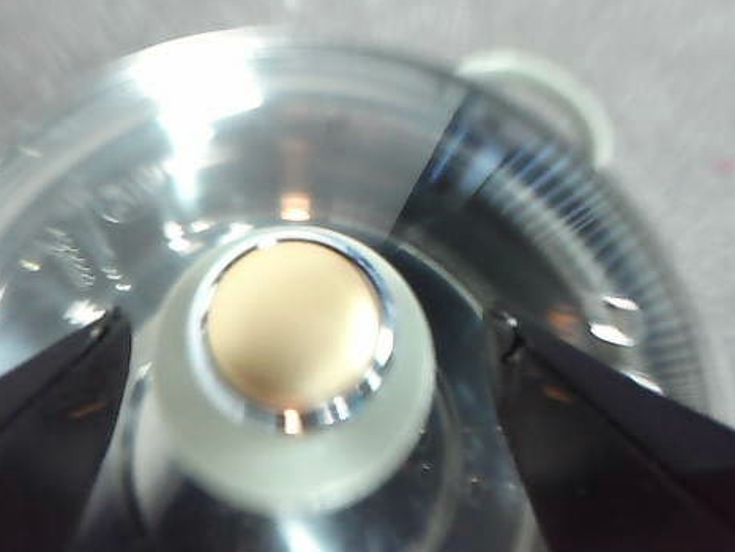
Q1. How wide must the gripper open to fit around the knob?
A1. The knob has a width of 3.9 centimetres.

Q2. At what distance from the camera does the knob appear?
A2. The z-distance from the camera to the knob is 15.5 centimetres.

